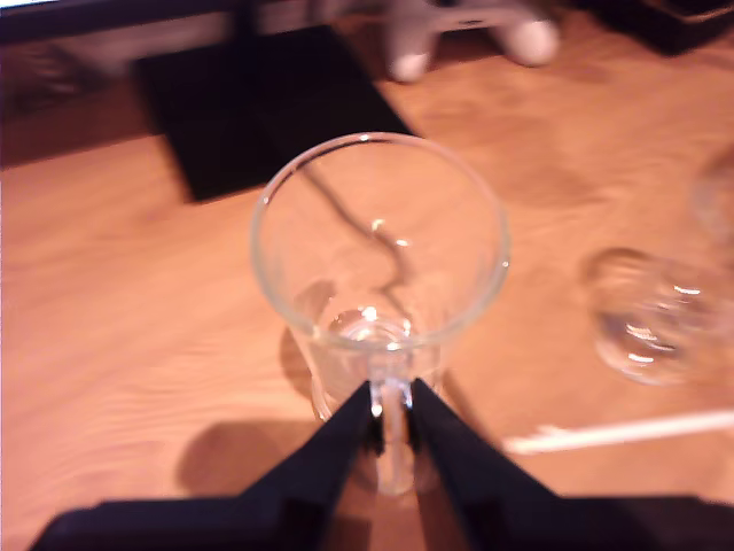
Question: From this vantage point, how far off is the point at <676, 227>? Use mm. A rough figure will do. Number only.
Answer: 385

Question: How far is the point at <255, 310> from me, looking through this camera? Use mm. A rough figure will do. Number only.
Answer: 314

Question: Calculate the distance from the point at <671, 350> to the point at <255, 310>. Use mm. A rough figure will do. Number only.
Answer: 256

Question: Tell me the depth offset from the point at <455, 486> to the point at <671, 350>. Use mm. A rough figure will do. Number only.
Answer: 239

